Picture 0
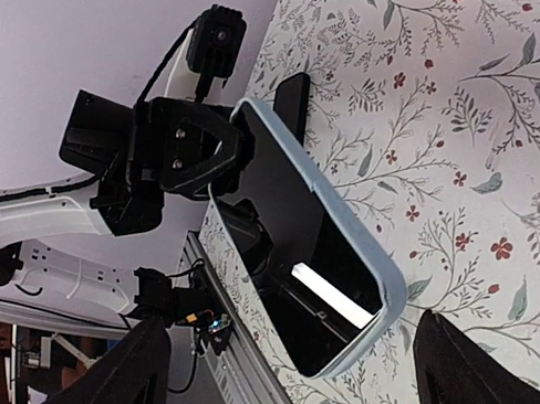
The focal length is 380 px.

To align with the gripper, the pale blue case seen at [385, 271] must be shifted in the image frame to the left.
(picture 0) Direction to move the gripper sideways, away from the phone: left.
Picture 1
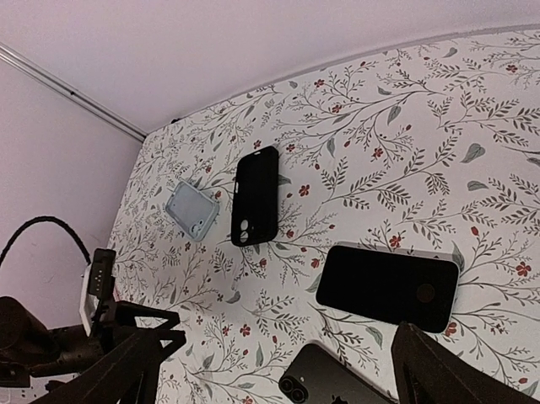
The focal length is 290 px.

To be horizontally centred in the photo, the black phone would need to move left.
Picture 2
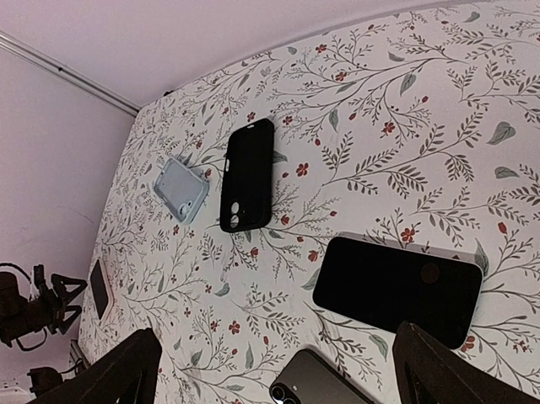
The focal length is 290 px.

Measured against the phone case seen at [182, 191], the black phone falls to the right in the image.
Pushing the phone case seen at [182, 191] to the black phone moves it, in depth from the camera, closer
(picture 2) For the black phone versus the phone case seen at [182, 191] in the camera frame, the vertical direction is down.
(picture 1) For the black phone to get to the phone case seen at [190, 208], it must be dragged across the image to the left.
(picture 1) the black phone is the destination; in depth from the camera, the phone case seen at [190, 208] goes closer
